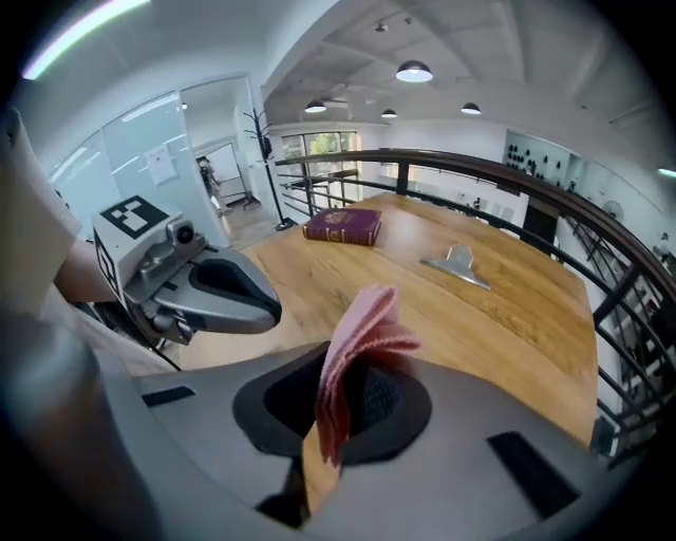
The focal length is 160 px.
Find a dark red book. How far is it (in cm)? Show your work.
Position in the image: (343, 225)
Edge pixels: (308, 221), (380, 229)
Size in the image = sqrt((380 - 308)^2 + (229 - 221)^2) = 72 px
Actual size: about 22.4 cm
Depth = focal length * actual size / size in the image = 160 * 22.4 / 72 = 49.8 cm
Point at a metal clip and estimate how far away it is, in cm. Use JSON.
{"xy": [457, 264], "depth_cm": 32.9}
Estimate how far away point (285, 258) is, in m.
0.440
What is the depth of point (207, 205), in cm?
174.3
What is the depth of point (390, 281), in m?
0.337
